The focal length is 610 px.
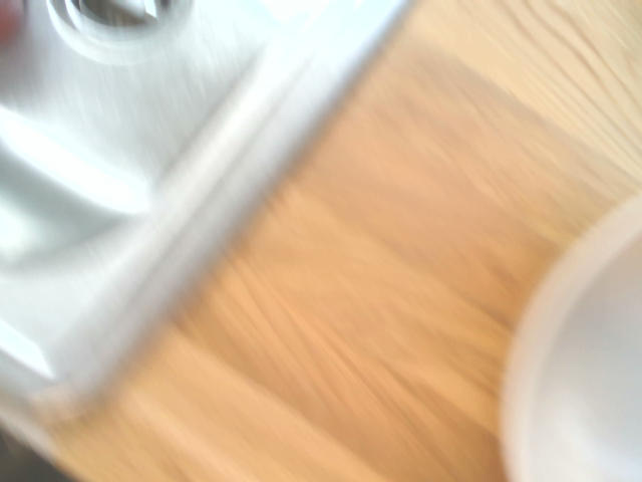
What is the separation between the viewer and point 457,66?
30.6 cm

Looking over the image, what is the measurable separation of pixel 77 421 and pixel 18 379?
4.0 cm

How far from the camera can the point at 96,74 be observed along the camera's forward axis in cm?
49.6

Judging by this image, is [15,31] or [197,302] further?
[15,31]

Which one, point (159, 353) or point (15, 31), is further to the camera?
point (15, 31)

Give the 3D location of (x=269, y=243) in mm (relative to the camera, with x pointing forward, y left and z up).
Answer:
(308, 27, -4)

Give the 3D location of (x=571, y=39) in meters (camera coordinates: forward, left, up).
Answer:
(0.304, -0.123, 0.097)

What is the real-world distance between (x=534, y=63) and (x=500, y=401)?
16.9cm

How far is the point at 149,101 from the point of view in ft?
1.626

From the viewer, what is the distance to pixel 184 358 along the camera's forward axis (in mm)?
310

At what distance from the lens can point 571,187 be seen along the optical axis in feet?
0.999

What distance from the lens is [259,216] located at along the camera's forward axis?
310 millimetres

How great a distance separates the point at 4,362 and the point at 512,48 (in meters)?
0.309

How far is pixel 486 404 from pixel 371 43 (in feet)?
0.624

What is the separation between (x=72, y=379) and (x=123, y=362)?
28 mm

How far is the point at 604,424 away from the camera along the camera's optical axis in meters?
0.286

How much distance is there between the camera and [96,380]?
1.022 ft

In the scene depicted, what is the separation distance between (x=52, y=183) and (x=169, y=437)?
0.274 meters

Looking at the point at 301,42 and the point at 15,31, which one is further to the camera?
the point at 15,31

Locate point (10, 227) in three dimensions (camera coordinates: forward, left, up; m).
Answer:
(0.478, 0.243, 0.006)

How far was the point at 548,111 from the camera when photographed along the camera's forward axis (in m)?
0.304
